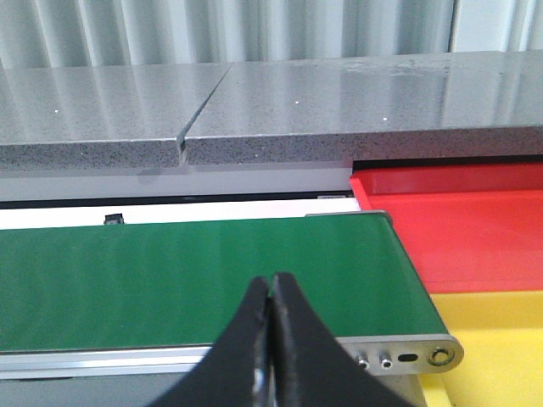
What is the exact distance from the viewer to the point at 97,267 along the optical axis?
329 mm

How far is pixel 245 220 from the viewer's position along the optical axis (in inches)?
15.07

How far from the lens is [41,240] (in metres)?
0.369

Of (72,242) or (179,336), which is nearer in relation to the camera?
(179,336)

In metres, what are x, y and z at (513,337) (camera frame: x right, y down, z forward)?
(0.194, 0.114, 0.333)

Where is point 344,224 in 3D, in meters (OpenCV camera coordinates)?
(0.066, 0.027, 0.369)

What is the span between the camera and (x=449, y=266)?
420mm

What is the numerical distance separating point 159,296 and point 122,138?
29.5 centimetres

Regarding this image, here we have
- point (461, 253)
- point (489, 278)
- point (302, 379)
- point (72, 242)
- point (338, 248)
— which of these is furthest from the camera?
point (461, 253)

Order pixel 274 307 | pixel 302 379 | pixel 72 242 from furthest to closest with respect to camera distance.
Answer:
pixel 72 242
pixel 274 307
pixel 302 379

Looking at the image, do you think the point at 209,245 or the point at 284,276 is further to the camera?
the point at 209,245

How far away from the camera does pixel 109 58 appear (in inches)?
42.86

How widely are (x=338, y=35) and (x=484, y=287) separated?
81.7 cm

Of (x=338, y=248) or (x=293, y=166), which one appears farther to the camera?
(x=293, y=166)

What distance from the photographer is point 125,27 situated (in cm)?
103.6

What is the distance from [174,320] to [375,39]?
0.948m

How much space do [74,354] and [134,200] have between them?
0.347 m

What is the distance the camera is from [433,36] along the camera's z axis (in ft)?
3.359

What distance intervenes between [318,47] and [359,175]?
0.605 m

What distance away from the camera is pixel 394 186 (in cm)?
55.5

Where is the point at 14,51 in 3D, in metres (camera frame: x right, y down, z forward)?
(-0.655, -0.367, 1.086)

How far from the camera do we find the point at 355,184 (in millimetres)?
537

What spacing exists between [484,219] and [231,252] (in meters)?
0.326
